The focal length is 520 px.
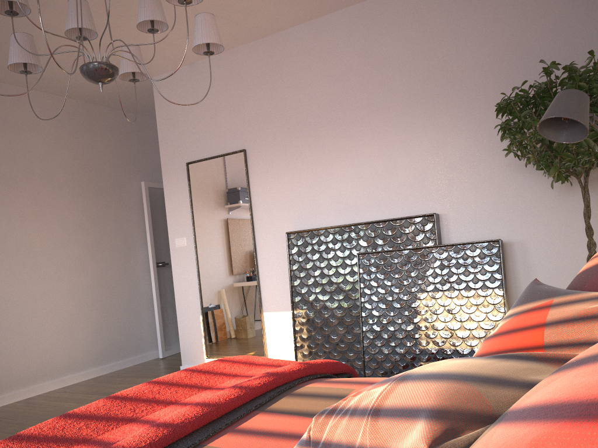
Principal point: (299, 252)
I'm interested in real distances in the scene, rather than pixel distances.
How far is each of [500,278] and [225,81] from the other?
2.89 meters

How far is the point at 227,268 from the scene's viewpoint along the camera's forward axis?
15.4 feet

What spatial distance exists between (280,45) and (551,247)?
265 cm

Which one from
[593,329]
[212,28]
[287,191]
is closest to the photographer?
[593,329]

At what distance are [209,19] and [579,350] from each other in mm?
2254

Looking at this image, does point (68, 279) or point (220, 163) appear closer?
point (220, 163)

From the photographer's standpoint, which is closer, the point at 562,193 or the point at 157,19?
the point at 157,19

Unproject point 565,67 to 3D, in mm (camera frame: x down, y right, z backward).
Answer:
(-1081, 1555, -3017)

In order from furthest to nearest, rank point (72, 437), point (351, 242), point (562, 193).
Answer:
point (351, 242) > point (562, 193) > point (72, 437)

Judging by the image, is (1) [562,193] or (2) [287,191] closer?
(1) [562,193]

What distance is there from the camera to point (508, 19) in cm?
343

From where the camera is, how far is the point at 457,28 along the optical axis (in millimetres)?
3598

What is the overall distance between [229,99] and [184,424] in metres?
3.65

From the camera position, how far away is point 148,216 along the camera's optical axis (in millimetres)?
6006

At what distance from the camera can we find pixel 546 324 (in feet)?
4.37

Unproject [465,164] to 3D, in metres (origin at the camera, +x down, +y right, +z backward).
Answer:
(-0.62, 1.16, -3.62)

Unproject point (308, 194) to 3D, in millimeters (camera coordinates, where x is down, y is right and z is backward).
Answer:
(-477, 79, -4254)

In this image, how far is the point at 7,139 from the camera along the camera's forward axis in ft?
15.7

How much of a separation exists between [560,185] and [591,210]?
0.78ft

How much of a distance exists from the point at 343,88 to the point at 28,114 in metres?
3.10

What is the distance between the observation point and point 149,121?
635 cm

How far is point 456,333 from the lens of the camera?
3475 millimetres

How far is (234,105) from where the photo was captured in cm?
458
